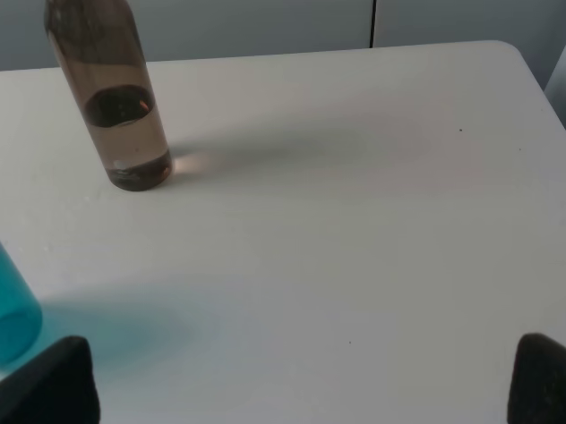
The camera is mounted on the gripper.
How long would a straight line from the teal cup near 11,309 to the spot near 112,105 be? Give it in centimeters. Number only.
17.6
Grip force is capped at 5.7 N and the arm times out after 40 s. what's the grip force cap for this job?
The grip force is capped at 5.7 N.
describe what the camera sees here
A mostly empty white table with a tall see-through brown container at the upper left, part of a teal object at the left edge, and black gripper fingertips in the bottom corners.
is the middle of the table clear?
Yes, the middle of the table is empty.
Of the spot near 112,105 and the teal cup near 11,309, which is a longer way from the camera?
spot near 112,105
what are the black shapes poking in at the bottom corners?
The gripper's fingertips
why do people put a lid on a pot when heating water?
A lid keeps the heat in, so the water boils sooner.
